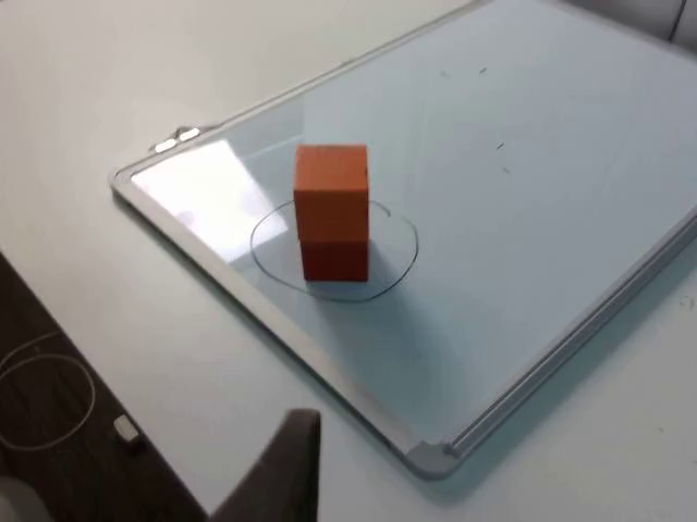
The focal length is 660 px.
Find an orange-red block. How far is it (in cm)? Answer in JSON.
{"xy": [330, 193], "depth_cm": 43.7}
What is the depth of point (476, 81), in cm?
70.8
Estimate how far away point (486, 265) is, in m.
0.525
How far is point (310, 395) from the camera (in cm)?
45.1
